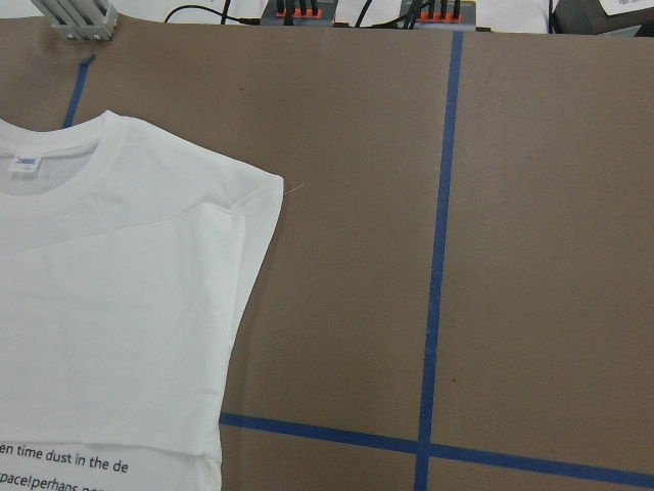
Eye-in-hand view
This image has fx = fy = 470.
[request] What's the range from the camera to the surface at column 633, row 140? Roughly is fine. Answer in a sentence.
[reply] That's 43 centimetres.
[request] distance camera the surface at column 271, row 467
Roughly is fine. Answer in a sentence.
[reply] Its depth is about 39 centimetres.
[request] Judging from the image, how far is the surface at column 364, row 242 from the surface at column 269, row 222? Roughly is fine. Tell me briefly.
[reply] 9 centimetres or so.
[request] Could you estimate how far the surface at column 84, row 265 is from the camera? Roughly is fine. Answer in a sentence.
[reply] It's roughly 46 centimetres from the lens.
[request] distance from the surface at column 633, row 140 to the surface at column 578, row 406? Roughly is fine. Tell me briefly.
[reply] About 25 centimetres, straight-line.
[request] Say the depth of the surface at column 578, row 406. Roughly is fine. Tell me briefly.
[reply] About 38 centimetres from the camera.
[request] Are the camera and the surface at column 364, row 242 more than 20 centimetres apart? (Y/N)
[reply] Y
